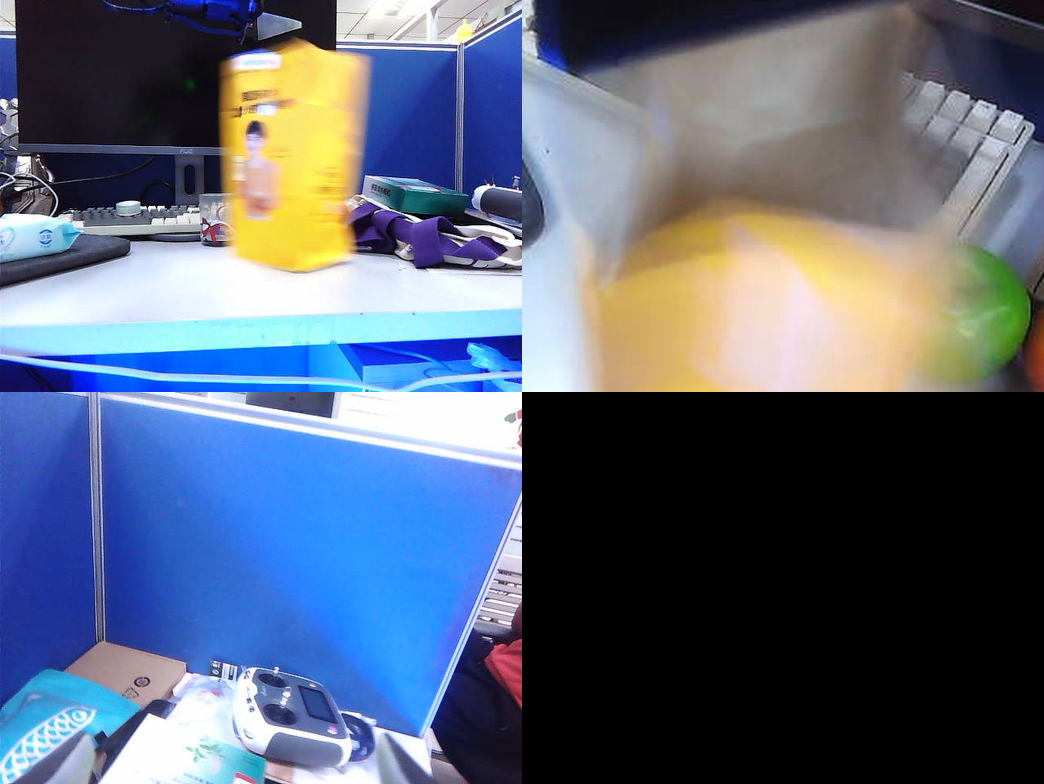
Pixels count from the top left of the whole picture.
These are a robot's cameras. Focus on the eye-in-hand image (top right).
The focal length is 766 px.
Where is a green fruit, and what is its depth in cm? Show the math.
Pixel: (984, 309)
Endpoints: (971, 380), (998, 258)
Size in pixels = √((998 - 971)² + (380 - 258)²) = 125 px
Physical size ≈ 7.2 cm
Distance from the camera = focal length × physical size / size in pixels = 766 × 7.2 / 125 = 44.1 cm
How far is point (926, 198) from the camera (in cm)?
51.1
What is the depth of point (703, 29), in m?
0.133
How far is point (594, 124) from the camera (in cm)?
62.9
